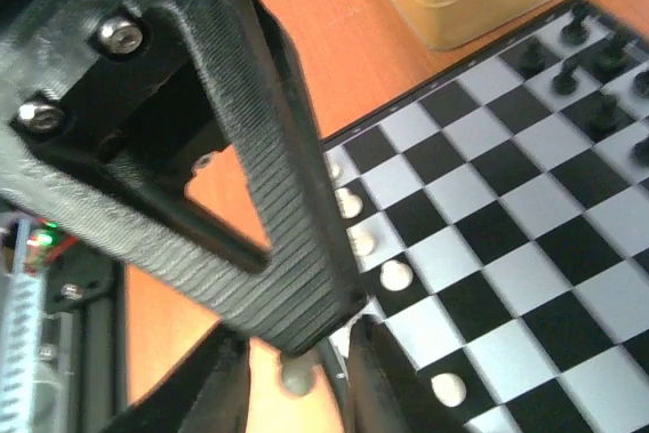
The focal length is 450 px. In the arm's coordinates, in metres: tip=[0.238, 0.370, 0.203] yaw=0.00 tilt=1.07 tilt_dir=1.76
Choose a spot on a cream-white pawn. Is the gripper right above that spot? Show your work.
Cream-white pawn: at (449, 387)
Where the gripper would land: (304, 331)
Error right in the picture: about 0.019 m
Error up in the picture: about 0.007 m, ignoring height (the point only appears below the landing spot because of the viewpoint)
Picture right, in the arm's axes = (cos(yaw), sin(yaw)) = (cos(0.00), sin(0.00)) = (1.000, 0.000)
Picture up, in the arm's axes = (-sin(yaw), cos(yaw)) = (0.000, 1.000)
Move = error right * picture right + error up * picture up = 0.019 * (1.000, 0.000) + 0.007 * (0.000, 1.000) = (0.019, 0.007) m
New position = tip + move = (0.238, 0.370) + (0.019, 0.007) = (0.257, 0.377) m
Distance to move = sqrt(0.019^2 + 0.007^2) = 0.02025 m
Lined up (within 0.02 m)? 0.02025 >= 0.02, so no
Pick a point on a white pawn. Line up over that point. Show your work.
White pawn: at (352, 209)
Where the gripper would land: (304, 331)
Error right in the picture: about -0.025 m, ignoring height (the point only appears right of the landing spot because of the viewpoint)
Error up in the picture: about 0.119 m
Picture right, in the arm's axes = (cos(yaw), sin(yaw)) = (cos(0.00), sin(0.00)) = (1.000, 0.000)
Picture up, in the arm's axes = (-sin(yaw), cos(yaw)) = (0.000, 1.000)
Move = error right * picture right + error up * picture up = -0.025 * (1.000, 0.000) + 0.119 * (0.000, 1.000) = (-0.025, 0.119) m
New position = tip + move = (0.238, 0.370) + (-0.025, 0.119) = (0.213, 0.489) m
Distance to move = sqrt((-0.025)^2 + 0.119^2) = 0.122 m
Lined up to begin with (within 0.02 m)? 0.122 >= 0.02, so no
